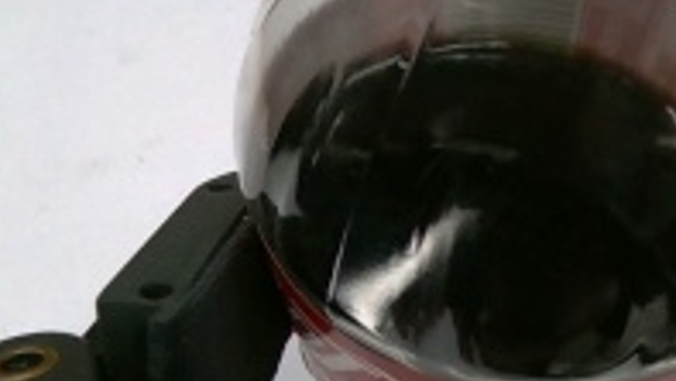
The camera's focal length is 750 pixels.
1. Estimate the distance between the camera and the bottle at pixel (540, 180). Measure in m. Leave out the unit.
0.061
2. How far into the scene is the spot at (605, 8), counting from the camera (m)? Leave out the unit.
0.058
3. Are the camera and the spot at (513, 187) more than 0.03 meters apart? (Y/N)
Y
4. What distance is there between the spot at (471, 207) and the bottle at pixel (540, 180) (m)? Leave out the unit.
0.006
